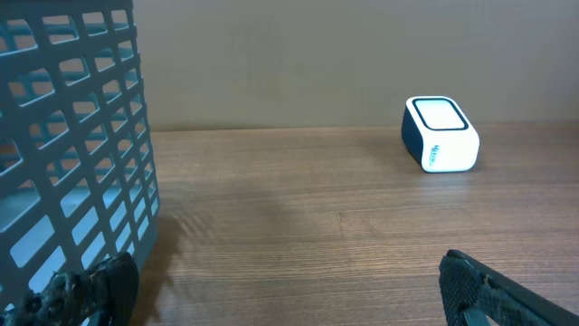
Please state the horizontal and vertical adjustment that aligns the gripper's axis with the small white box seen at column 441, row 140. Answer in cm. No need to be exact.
22 cm to the right, 9 cm down
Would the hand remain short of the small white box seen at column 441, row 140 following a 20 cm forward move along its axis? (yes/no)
yes
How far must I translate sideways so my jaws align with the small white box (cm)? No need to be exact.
22 cm to the right
